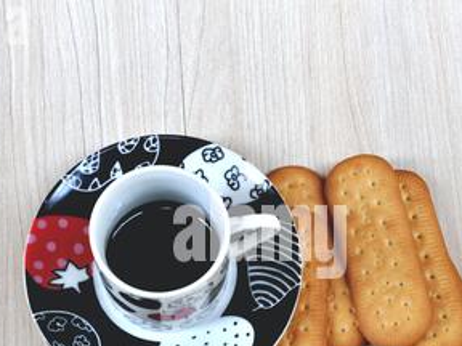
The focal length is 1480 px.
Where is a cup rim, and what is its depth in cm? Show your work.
Position in the image: (146, 175)
Edges: (90, 231), (228, 236)
Span in the image = sqrt((228 - 90)^2 + (236 - 231)^2) = 138 px
Physical span ≈ 5.5 cm
Depth = focal length * physical span / span in the image = 1480 * 5.5 / 138 = 59.0 cm
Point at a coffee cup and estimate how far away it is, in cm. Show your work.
Position in the image: (151, 255)
Edges: (93, 273), (273, 215)
Span in the image = sqrt((273 - 93)^2 + (273 - 215)^2) = 189 px
Physical span ≈ 7.8 cm
Depth = focal length * physical span / span in the image = 1480 * 7.8 / 189 = 61.1 cm
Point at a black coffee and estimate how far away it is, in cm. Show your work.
Position in the image: (161, 245)
Edges: (106, 255), (217, 237)
Span in the image = sqrt((217 - 106)^2 + (255 - 237)^2) = 112 px
Physical span ≈ 4.7 cm
Depth = focal length * physical span / span in the image = 1480 * 4.7 / 112 = 62.1 cm
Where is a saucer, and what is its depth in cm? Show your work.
Position in the image: (127, 340)
Edges: (24, 263), (297, 295)
Span in the image = sqrt((297 - 24)^2 + (295 - 263)^2) = 275 px
Physical span ≈ 11.8 cm
Depth = focal length * physical span / span in the image = 1480 * 11.8 / 275 = 63.5 cm
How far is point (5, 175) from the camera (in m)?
0.684
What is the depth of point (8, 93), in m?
0.694
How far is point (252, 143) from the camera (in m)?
0.695
